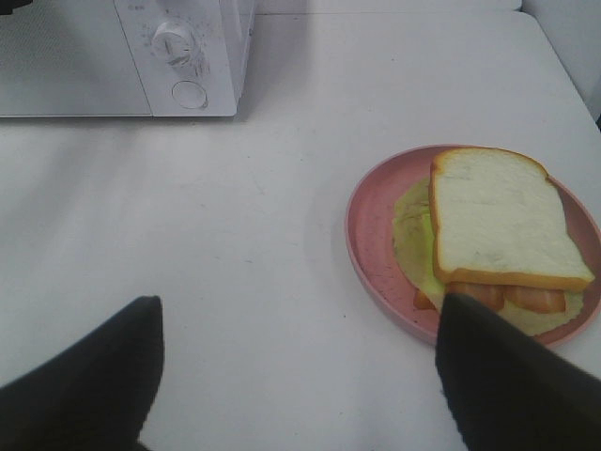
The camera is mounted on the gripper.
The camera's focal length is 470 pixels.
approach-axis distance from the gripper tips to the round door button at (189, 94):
40.5 cm
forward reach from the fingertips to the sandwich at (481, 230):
23.4 cm
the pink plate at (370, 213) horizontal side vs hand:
Right
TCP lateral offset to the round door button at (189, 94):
Left by 10.8 cm
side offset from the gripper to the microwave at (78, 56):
Left by 20.9 cm
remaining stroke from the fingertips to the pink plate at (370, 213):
30.8 cm
